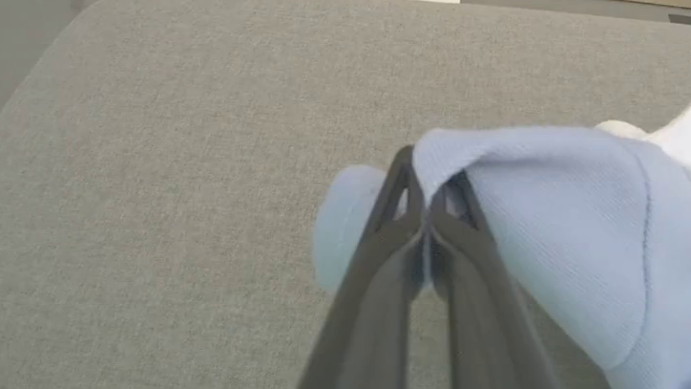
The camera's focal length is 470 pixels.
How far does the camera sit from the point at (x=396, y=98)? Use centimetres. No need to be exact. It's roughly 29 centimetres from the lens.
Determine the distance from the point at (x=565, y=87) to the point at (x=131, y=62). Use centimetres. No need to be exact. ~30 centimetres
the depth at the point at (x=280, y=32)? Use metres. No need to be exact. Close to 0.34 metres.
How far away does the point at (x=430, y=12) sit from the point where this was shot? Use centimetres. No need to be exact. Roughly 33 centimetres.
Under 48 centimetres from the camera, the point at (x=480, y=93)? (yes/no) Yes
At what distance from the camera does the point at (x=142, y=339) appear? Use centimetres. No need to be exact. About 25 centimetres.
